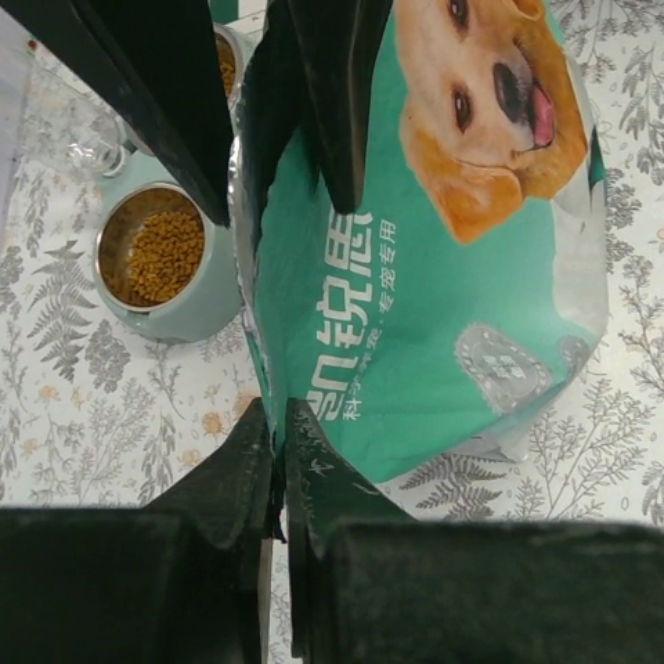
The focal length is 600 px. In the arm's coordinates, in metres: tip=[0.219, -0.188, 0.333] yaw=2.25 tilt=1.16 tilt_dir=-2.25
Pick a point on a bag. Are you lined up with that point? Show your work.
Bag: pixel (464, 287)
Going straight down, the gripper lands at: (482, 459)
Error right in the picture ≈ 0.035 m (measured parallel to the ground, though from here the point appears left of the landing spot)
Error up in the picture ≈ 0.050 m
Picture right, in the arm's axes = (cos(yaw), sin(yaw)) = (cos(2.25), sin(2.25)) = (-0.628, 0.778)
Picture up, in the arm's axes = (-sin(yaw), cos(yaw)) = (-0.778, -0.628)
Move = error right × picture right + error up × picture up = 0.035 × (-0.628, 0.778) + 0.050 × (-0.778, -0.628) = (-0.061, -0.004) m
Target = tip + move = (0.219, -0.188) + (-0.061, -0.004) = (0.158, -0.192) m
Length of the move = √((-0.061)² + (-0.004)²) = 0.061 m
Lined up (within 0.02 m)? 0.061 ≥ 0.02, so no
